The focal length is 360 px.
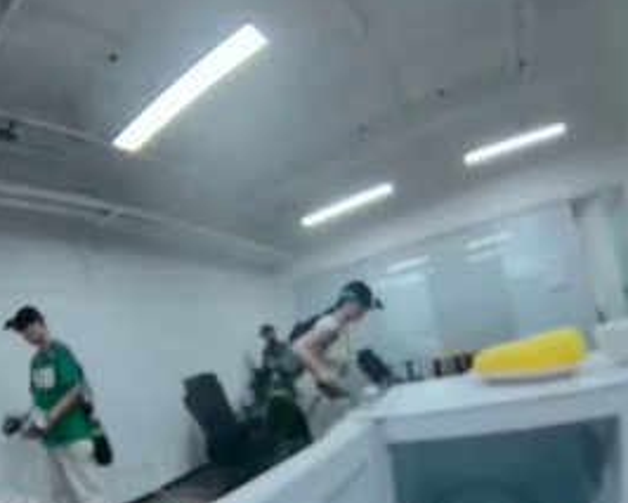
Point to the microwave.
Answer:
[558,471]

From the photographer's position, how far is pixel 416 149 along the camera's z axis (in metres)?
5.659

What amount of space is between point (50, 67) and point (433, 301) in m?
5.265

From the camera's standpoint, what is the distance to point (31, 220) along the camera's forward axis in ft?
8.970

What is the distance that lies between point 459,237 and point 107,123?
4699 millimetres

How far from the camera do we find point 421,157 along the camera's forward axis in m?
5.870

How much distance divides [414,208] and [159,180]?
3667mm

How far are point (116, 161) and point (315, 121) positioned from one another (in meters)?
2.382

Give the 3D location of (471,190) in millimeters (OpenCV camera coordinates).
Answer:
(2259, -941, 5527)

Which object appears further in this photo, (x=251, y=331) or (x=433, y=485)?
(x=251, y=331)

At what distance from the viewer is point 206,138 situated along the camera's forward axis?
13.834ft

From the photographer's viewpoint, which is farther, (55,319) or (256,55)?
(256,55)

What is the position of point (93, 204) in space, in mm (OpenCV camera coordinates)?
(-1846, -524, 2808)

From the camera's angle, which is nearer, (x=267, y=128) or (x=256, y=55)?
(x=256, y=55)

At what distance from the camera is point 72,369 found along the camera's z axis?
1.751m

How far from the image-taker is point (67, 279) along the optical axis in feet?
9.254

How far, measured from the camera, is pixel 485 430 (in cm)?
37.9

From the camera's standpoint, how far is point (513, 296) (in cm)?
500.3
